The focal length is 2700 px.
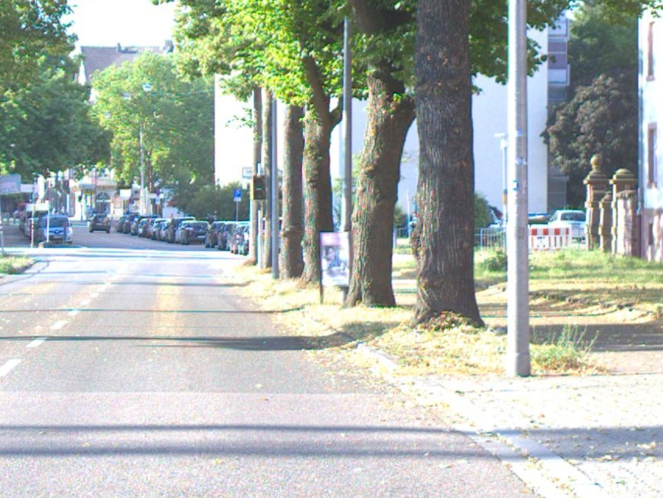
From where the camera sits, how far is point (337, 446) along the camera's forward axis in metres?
15.5

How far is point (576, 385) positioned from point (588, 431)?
153 inches

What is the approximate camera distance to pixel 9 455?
15.0m

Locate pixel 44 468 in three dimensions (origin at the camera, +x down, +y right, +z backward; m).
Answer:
(1.17, -1.54, -14.49)

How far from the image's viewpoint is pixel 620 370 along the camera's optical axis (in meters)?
22.5

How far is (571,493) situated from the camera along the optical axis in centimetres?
1335

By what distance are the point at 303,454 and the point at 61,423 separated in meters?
2.77

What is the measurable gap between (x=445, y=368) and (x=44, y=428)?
7.23m

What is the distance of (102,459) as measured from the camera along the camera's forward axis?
14893 mm

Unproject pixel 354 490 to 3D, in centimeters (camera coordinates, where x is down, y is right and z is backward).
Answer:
(118, 11, -1330)

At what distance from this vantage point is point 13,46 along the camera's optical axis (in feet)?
226

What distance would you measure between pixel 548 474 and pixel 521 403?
4963 mm

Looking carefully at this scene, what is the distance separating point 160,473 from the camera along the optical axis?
14.1 m

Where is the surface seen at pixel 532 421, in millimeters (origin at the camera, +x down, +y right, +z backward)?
(1100, 1284, -17439)

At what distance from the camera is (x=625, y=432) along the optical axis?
54.1 ft

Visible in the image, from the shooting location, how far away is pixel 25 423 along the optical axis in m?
17.3

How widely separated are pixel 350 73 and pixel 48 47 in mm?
22588

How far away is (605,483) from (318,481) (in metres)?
1.45
